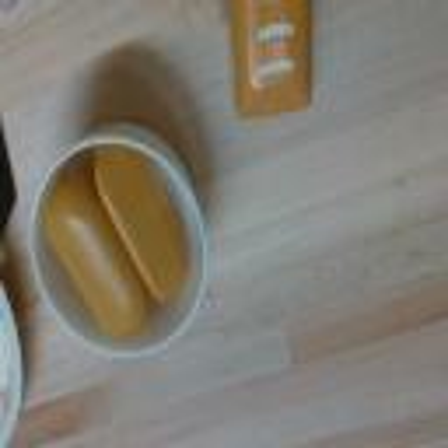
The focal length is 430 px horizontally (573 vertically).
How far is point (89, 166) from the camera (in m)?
0.28
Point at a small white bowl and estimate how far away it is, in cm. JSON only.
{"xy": [190, 264], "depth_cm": 29.6}
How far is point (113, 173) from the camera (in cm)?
26.4
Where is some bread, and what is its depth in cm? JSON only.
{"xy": [271, 54], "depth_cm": 24.7}
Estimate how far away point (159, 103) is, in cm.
28.4
